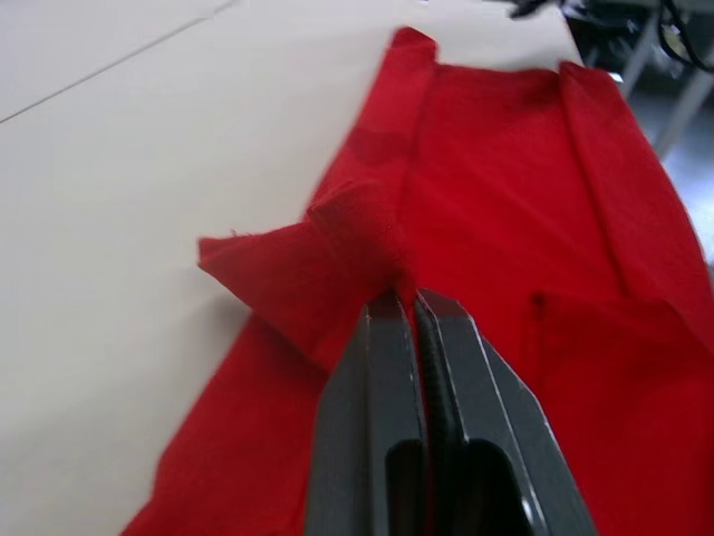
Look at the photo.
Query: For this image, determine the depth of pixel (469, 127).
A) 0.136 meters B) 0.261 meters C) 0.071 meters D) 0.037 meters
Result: B) 0.261 meters
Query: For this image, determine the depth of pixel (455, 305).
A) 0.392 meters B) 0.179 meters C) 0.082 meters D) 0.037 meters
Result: C) 0.082 meters
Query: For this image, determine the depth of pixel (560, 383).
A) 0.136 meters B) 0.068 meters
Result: A) 0.136 meters
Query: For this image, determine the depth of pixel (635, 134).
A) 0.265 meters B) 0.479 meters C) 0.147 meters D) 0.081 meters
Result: A) 0.265 meters
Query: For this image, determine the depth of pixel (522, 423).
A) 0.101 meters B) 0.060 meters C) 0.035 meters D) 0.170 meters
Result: B) 0.060 meters
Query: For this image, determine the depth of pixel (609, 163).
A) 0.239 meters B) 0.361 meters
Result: A) 0.239 meters
